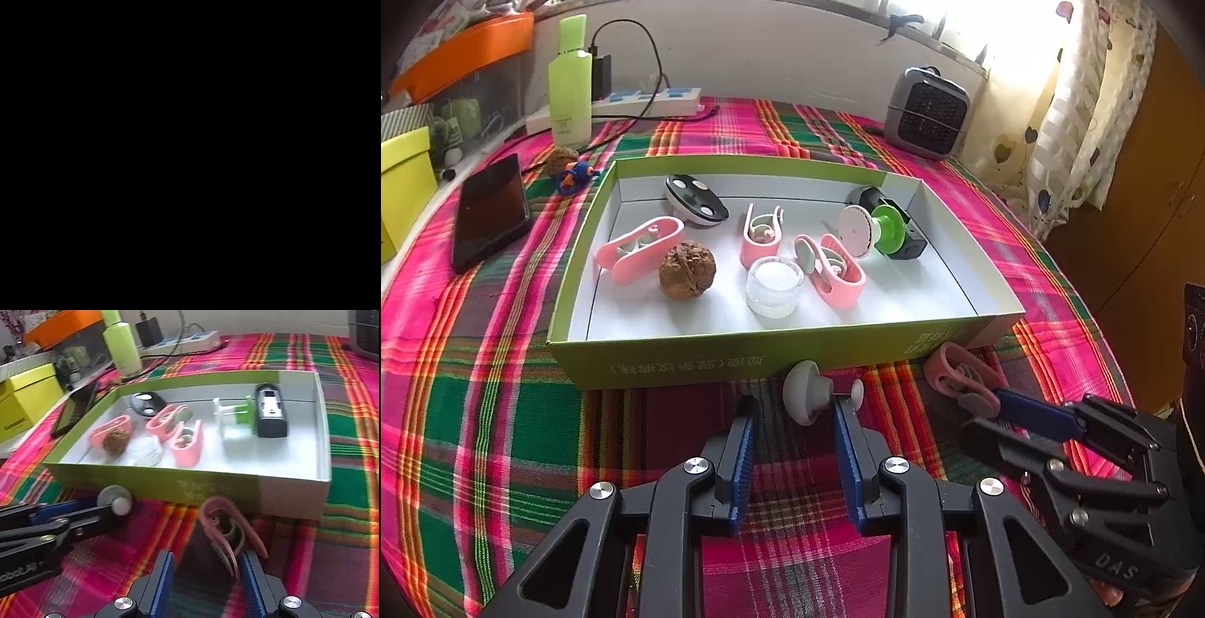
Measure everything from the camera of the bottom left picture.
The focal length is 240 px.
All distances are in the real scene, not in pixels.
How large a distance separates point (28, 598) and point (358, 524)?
9.87 inches

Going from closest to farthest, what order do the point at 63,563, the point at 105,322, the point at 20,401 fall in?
the point at 63,563, the point at 105,322, the point at 20,401

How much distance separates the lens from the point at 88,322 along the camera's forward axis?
523 mm

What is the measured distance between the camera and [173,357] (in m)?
0.458

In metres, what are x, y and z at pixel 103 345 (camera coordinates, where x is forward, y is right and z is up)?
(0.630, -0.260, 0.365)

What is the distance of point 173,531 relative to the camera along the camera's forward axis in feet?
0.506

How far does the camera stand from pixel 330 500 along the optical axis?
0.446 feet

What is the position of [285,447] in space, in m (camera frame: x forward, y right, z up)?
(0.181, 0.076, 0.015)

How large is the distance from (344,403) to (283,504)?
0.536 feet

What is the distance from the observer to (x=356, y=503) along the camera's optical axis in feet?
0.419

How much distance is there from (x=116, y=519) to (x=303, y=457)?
0.144 meters

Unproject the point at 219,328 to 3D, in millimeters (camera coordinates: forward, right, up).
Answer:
(577, 74, 373)

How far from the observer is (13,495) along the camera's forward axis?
26.6 cm

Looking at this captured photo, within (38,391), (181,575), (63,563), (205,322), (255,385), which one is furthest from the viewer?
(205,322)

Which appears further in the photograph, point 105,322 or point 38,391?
point 38,391

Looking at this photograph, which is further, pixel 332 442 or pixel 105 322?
pixel 105 322

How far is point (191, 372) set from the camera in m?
0.358

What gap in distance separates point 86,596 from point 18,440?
458mm

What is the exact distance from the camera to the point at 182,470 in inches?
5.48

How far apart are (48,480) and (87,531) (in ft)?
0.537

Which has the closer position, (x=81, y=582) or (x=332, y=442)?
(x=81, y=582)

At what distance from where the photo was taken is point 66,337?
0.523 meters

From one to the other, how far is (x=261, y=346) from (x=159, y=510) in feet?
1.232
